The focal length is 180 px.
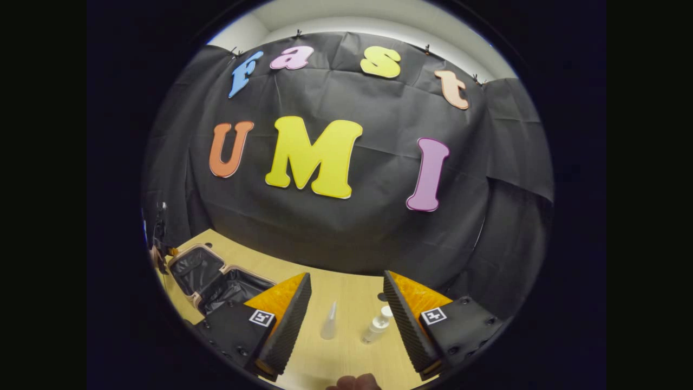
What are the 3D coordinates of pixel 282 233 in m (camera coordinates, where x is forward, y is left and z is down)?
(0.781, 0.281, 0.116)

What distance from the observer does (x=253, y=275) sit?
541 millimetres

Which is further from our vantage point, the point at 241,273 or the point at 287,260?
the point at 287,260

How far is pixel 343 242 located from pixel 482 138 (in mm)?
899

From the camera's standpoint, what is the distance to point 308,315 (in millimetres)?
491

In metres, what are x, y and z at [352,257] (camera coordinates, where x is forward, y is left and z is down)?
(0.791, -0.043, 0.239)

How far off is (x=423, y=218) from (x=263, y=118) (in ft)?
2.770

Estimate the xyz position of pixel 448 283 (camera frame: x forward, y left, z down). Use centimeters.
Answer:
(82.3, -61.2, 47.6)

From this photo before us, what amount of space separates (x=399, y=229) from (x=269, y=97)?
0.877 meters

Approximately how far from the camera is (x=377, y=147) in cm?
64.1

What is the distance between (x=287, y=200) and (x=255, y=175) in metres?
0.205

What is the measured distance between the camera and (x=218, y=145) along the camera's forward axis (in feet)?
2.229

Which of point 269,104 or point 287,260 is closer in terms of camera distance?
point 269,104

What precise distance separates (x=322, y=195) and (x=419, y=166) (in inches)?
16.22

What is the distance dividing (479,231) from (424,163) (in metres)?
0.524

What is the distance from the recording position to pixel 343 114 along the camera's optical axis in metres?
0.622

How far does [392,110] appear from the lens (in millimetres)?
595

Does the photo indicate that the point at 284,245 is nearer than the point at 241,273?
No

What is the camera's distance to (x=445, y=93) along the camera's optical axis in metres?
0.542

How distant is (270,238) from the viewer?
799 millimetres

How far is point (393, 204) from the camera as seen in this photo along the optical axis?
0.686m
